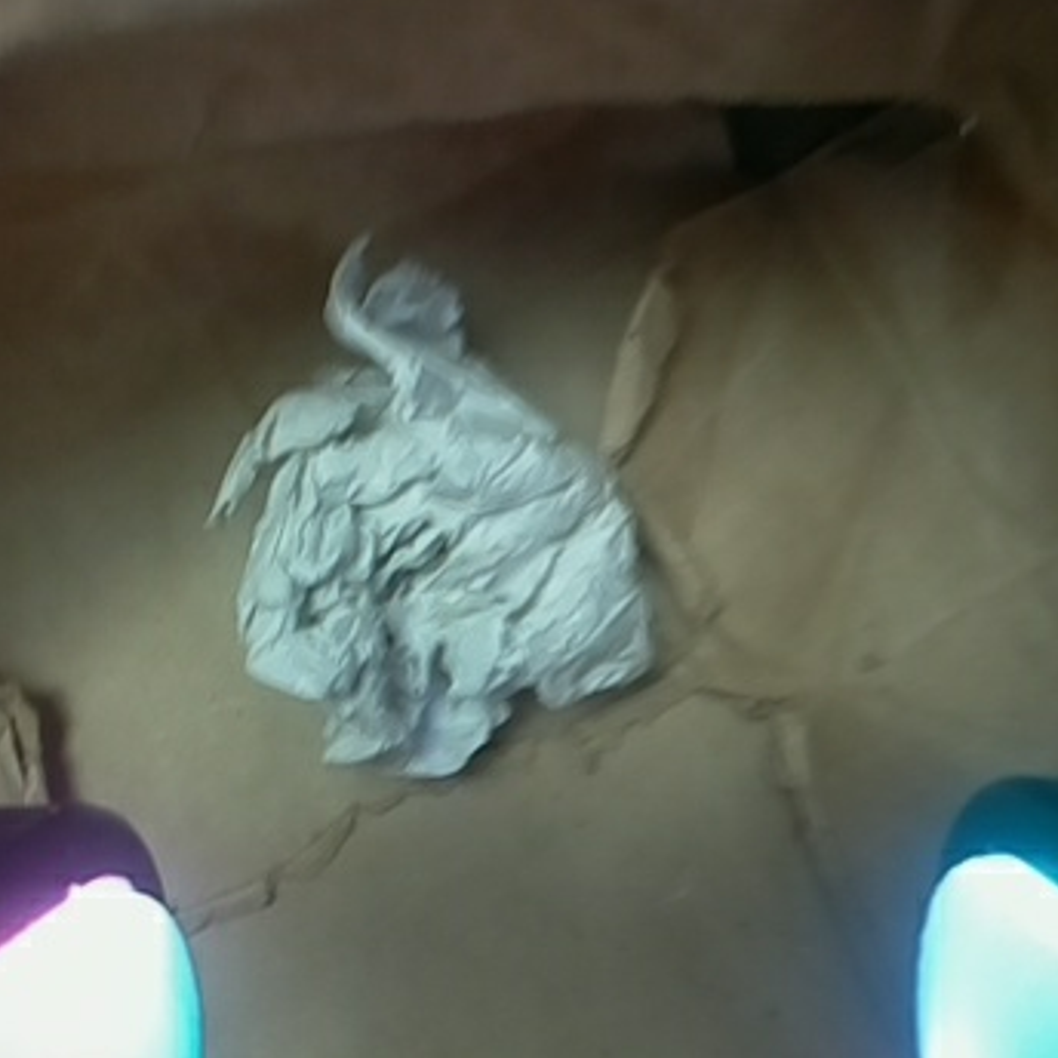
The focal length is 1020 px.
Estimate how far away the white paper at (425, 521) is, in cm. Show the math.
True size ≈ 4.9 cm
Endpoints: (251, 670), (546, 419)
Size in pixels = √((546 - 251)² + (670 - 419)²) = 387 px
Depth = focal length · true size / size in pixels = 1020 · 4.9 / 387 = 12.9 cm
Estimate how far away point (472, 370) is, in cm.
13.3
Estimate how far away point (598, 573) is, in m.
0.134
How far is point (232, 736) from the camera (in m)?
0.154
